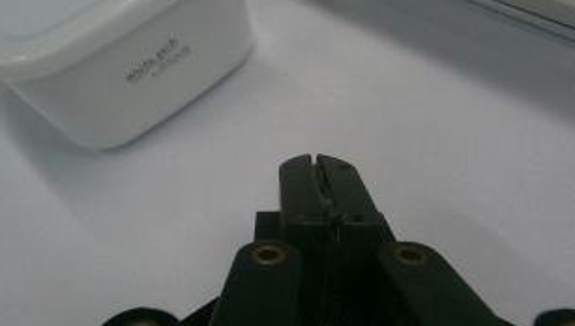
The spot at pixel (559,107) — depth in centimetres? Number only.
16.7

what is distance of the spot at pixel (339,178) to the camera
In centimetres, please. Number only.
10.0

Guess how far the spot at pixel (4,203) is from the lens. In centimetres, please. Number only.
18.5

